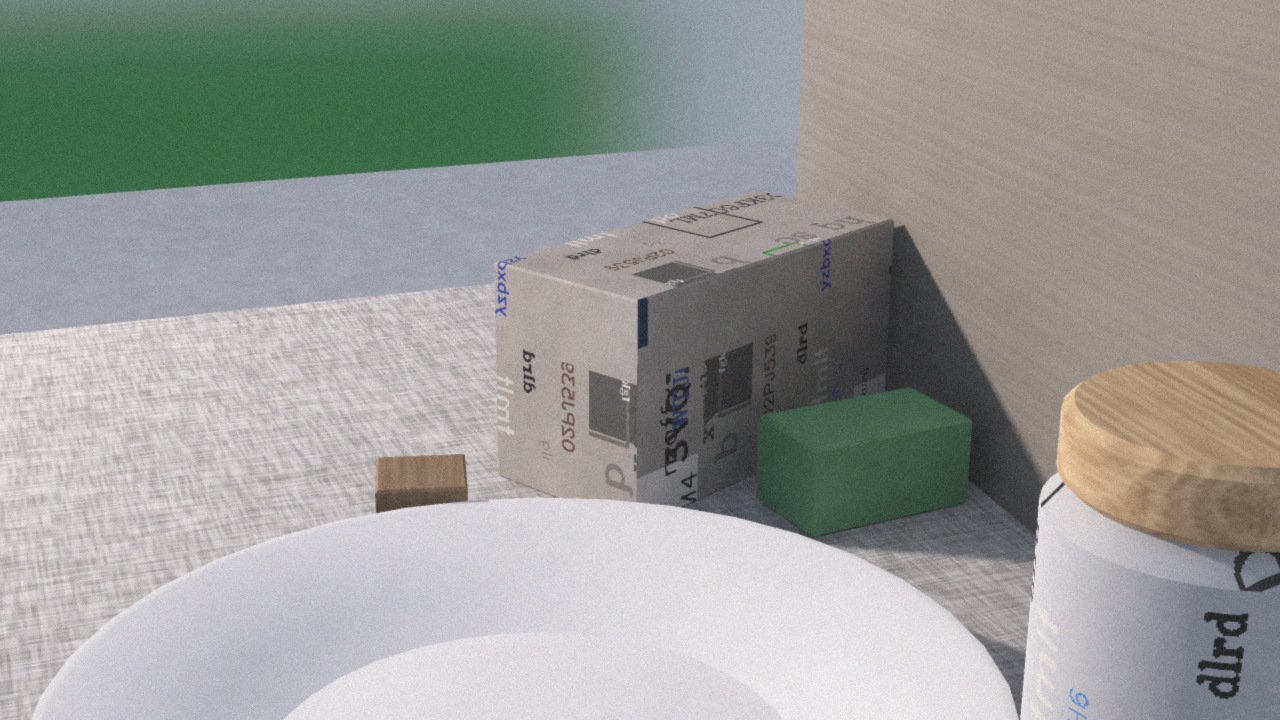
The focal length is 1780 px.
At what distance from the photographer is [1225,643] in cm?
29.4

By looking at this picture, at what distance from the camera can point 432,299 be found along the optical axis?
0.785m

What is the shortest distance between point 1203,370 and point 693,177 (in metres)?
4.657

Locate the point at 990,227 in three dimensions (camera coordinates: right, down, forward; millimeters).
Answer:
(111, -42, 565)

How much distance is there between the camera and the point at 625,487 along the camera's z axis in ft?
1.822

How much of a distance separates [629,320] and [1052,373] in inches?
5.04

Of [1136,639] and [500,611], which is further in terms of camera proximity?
[500,611]

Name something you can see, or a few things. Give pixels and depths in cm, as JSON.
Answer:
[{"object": "box", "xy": [684, 344], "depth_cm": 55.4}]

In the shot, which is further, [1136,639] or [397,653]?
[397,653]

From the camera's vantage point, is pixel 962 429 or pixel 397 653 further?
pixel 962 429

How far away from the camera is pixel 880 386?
64.4cm

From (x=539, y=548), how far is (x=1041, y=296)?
0.169m

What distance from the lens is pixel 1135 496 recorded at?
29.7 centimetres

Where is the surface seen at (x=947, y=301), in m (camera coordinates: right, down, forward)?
(0.103, -0.020, 0.599)

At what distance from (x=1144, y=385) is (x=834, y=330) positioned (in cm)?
29.1

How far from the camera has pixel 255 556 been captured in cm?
48.6

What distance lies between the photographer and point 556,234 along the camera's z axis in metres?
4.380

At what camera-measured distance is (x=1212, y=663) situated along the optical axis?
0.295 meters
